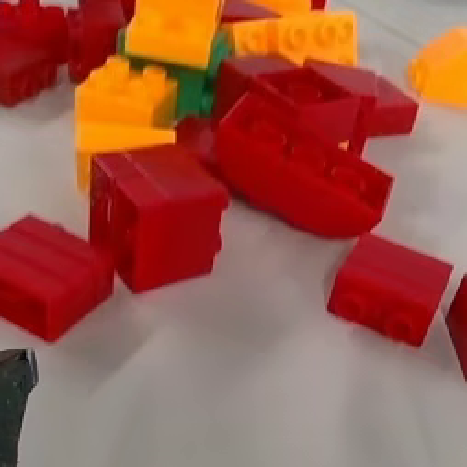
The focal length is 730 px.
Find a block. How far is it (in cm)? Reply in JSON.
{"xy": [34, 273], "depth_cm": 19.3}
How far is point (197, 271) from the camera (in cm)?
22.7
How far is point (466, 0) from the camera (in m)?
0.534
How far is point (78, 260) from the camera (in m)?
0.202
